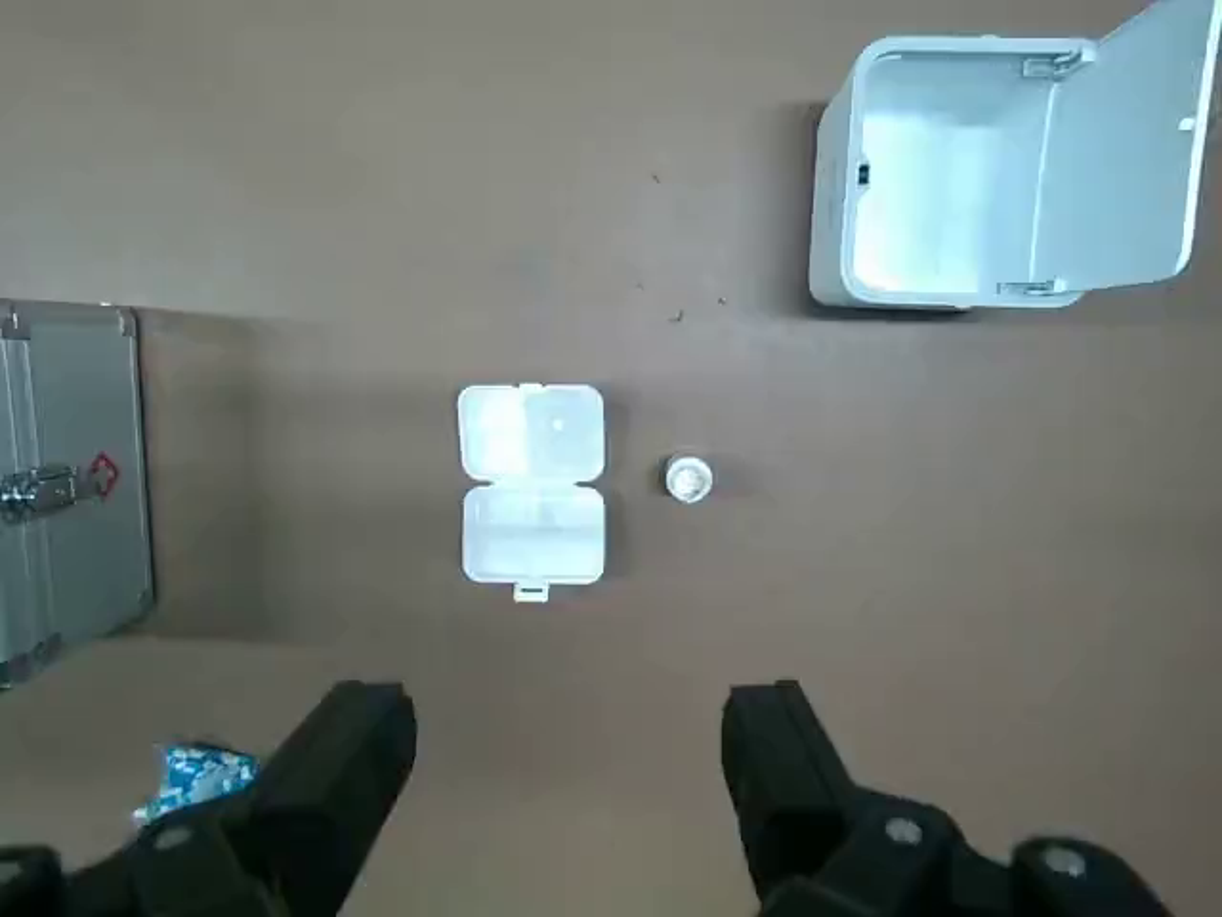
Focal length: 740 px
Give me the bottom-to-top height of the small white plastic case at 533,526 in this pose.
approx. 2.5 cm
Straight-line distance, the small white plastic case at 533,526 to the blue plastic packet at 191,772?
approx. 35.6 cm
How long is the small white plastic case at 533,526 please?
approx. 16.3 cm
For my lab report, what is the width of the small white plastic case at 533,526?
approx. 10.2 cm
